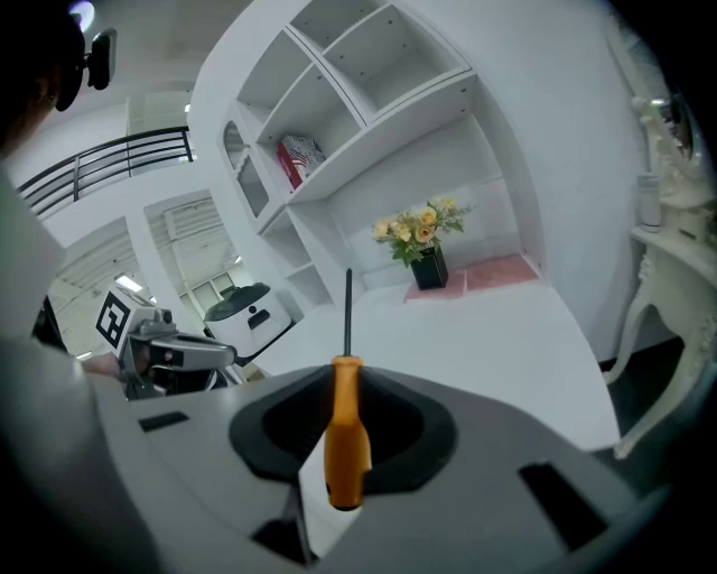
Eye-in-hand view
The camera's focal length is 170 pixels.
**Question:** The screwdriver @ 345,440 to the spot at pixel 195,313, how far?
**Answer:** I'd say 533.8 cm.

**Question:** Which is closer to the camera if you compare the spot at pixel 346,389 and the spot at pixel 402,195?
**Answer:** I'd say the spot at pixel 346,389.

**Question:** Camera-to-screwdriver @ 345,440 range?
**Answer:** Approximately 9.4 cm.

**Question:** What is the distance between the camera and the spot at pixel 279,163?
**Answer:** Roughly 60.4 cm.

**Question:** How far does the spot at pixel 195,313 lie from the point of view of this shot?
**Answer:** 350.4 cm, roughly.

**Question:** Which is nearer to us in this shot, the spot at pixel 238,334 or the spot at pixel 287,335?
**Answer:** The closer one is the spot at pixel 287,335.

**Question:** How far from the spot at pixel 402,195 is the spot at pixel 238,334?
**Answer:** Somewhere around 119.5 cm.

